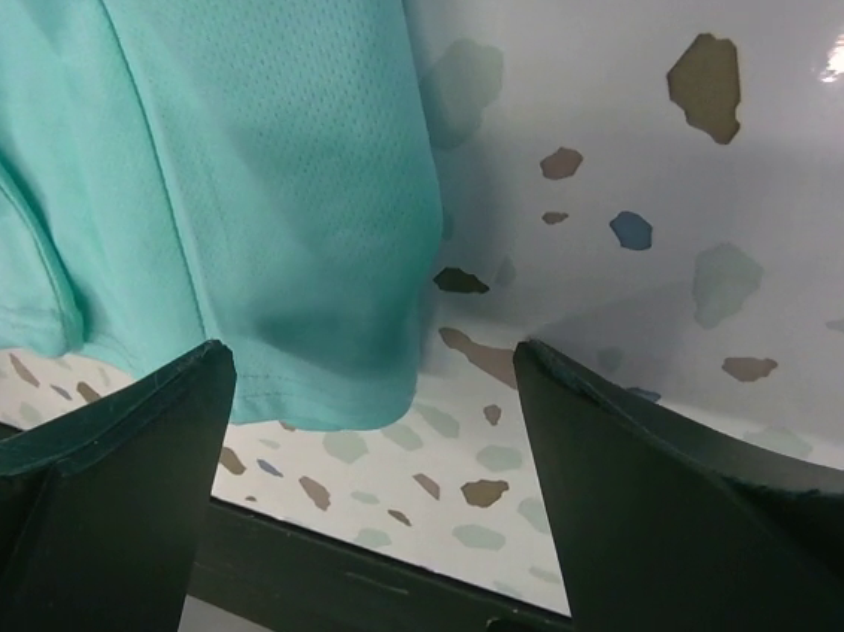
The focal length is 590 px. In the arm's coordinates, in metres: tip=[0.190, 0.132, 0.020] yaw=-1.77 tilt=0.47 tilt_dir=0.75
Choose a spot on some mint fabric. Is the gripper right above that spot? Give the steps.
Mint fabric: at (160, 148)
Spot straight below the gripper: (373, 354)
Offset right in the picture ≈ -0.052 m
Offset up in the picture ≈ 0.049 m
Picture right, in the arm's axes = (cos(yaw), sin(yaw)) = (cos(-1.77), sin(-1.77)) = (-0.198, -0.980)
Picture up, in the arm's axes = (-sin(yaw), cos(yaw)) = (0.980, -0.198)
Move = offset right × picture right + offset up × picture up = -0.052 × (-0.198, -0.980) + 0.049 × (0.980, -0.198) = (0.058, 0.041) m
Goal = tip + move = (0.190, 0.132) + (0.058, 0.041) = (0.248, 0.173) m
Length of the move = √(0.058² + 0.041²) = 0.071 m
Lined up (within 0.02 m)? 0.071 ≥ 0.02, so no
